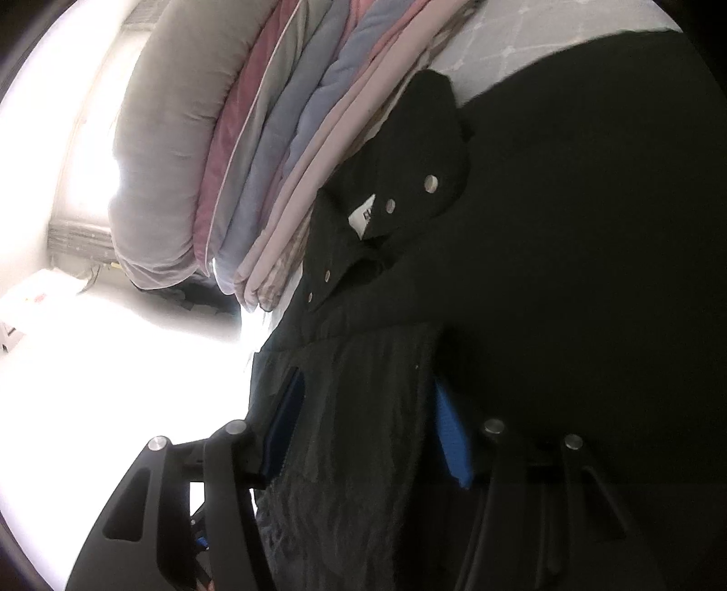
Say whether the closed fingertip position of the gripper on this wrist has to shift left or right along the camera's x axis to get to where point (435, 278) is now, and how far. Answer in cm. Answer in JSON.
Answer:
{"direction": "right", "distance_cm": 4.0}

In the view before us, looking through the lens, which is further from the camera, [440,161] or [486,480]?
[440,161]

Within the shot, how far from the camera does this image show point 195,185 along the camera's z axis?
16.46 inches

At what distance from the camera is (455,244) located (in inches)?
6.10

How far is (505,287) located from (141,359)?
204.8 cm

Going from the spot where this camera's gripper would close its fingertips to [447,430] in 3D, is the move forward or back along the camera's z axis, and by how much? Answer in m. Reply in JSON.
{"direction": "back", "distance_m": 0.040}

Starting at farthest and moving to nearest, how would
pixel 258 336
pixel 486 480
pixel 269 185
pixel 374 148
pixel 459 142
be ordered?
pixel 258 336
pixel 269 185
pixel 374 148
pixel 459 142
pixel 486 480

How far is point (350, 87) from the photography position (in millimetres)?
308

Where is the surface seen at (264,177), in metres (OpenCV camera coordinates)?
(-0.181, -0.232, 0.437)

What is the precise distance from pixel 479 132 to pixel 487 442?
18.2 cm

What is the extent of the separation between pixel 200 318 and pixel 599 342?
235.2 centimetres

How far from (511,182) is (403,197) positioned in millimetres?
90

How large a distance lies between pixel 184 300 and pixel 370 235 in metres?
2.247

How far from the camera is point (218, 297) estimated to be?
2040mm

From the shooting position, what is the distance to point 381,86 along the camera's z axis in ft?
0.960

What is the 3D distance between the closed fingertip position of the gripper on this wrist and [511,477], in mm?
82

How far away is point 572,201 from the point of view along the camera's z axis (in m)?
0.102

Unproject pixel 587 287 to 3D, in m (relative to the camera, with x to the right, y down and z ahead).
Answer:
(0.098, -0.009, 0.096)

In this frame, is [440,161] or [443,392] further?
[440,161]

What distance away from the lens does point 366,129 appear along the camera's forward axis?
0.345 m

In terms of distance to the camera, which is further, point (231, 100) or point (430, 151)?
point (231, 100)

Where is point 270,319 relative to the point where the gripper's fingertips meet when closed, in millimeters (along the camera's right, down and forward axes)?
(-225, -11, 502)

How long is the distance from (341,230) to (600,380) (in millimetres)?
256

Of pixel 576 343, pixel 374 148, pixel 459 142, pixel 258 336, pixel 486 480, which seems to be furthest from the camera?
pixel 258 336

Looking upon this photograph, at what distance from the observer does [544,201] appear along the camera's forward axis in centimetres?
11.4

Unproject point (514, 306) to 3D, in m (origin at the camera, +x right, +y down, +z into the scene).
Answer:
(0.073, -0.001, 0.125)

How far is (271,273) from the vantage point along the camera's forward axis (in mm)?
572
